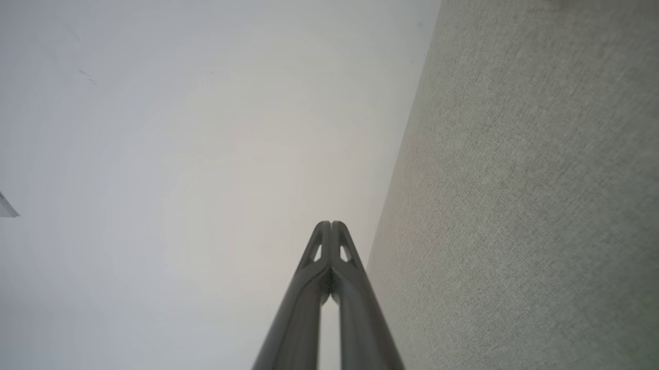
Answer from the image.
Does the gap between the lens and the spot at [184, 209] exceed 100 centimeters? no
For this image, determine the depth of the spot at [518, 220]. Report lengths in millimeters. about 157 millimeters
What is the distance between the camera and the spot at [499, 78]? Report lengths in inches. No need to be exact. about 7 inches
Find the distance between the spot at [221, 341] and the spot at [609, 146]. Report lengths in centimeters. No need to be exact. about 99 centimeters
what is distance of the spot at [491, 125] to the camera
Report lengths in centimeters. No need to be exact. about 18 centimeters
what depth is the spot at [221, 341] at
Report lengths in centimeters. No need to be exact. about 81 centimeters
